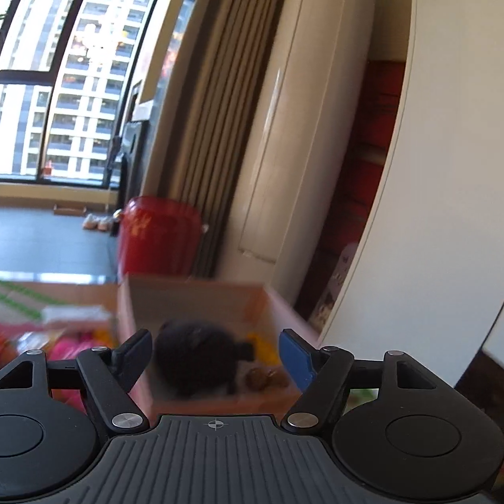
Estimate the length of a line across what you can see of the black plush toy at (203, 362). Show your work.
Actual size ≈ 6.3 cm
Opposite edges: (203, 321), (203, 390)
Size in pixels = 390 − 321 = 69 px
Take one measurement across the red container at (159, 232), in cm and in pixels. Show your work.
Actual size ≈ 25.9 cm
Opposite edges: (119, 237), (200, 237)
Size in pixels = 200 − 119 = 81 px
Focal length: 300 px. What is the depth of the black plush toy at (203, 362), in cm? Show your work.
Depth = focal length × actual size / size in pixels = 300 × 6.3 / 69 = 27.4 cm
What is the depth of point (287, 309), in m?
0.361
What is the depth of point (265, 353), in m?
0.348
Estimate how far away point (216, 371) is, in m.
0.253
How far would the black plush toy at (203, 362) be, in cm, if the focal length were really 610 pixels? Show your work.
Depth = focal length × actual size / size in pixels = 610 × 6.3 / 69 = 55.7 cm
